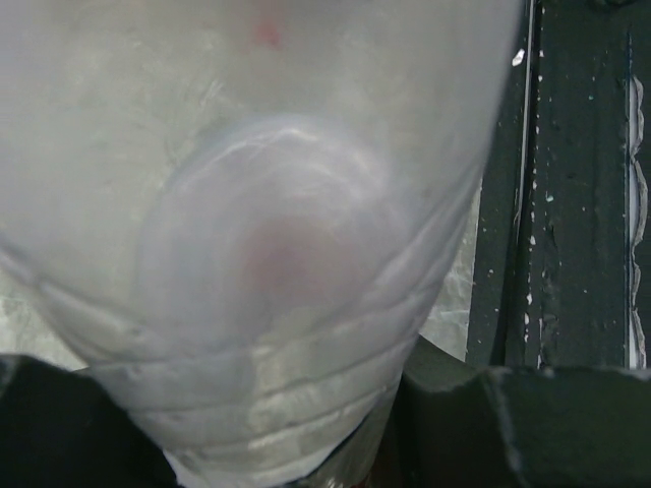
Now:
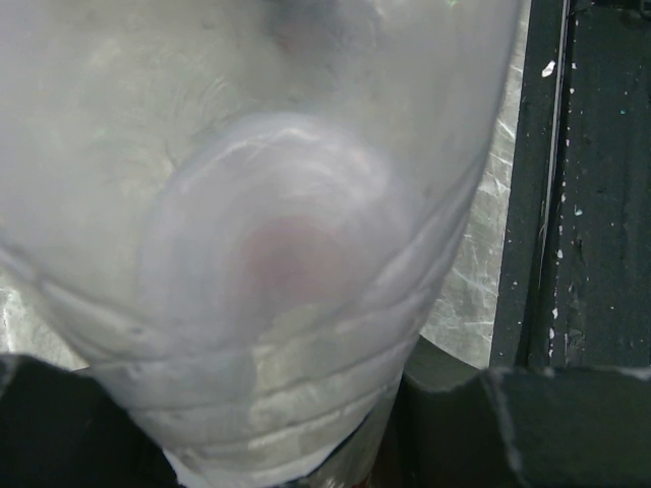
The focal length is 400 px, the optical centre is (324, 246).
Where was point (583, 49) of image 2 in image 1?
[550, 36]
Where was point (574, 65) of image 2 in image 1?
[541, 53]
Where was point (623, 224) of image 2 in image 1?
[593, 208]
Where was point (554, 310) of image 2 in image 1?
[529, 296]
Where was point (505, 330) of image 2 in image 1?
[482, 318]
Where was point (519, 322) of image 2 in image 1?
[496, 310]
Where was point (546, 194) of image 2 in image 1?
[519, 182]
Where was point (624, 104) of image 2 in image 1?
[591, 89]
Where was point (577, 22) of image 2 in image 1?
[543, 10]
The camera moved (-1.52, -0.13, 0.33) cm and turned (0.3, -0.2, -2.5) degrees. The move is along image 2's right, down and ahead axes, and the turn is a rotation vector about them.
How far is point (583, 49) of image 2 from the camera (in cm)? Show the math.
In image 1: (550, 36)
Lens distortion: small
Without the rotation = (550, 36) rotated by (-0.3, 0.2, 2.5) degrees = (560, 48)
Shift in x = 560 − 583 = -23 px
Pixels from centre = 560 − 324 = 236 px
Depth = (focal length × move right − pixels from centre × move ahead) ÷ shift = (400 × (-1.52) − 236 × 0.33) ÷ (-23) = (-608 − 77.88) ÷ (-23) = -685.88 ÷ (-23) = 29.8 cm
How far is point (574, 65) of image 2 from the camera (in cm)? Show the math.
In image 1: (541, 53)
Lens distortion: small
Without the rotation = (541, 53) rotated by (-0.3, 0.2, 2.5) degrees = (550, 65)
Shift in x = 550 − 574 = -24 px
Pixels from centre = 550 − 324 = 226 px
Depth = (focal length × move right − pixels from centre × move ahead) ÷ shift = (400 × (-1.52) − 226 × 0.33) ÷ (-24) = (-608 − 74.58) ÷ (-24) = -682.58 ÷ (-24) = 28.4 cm
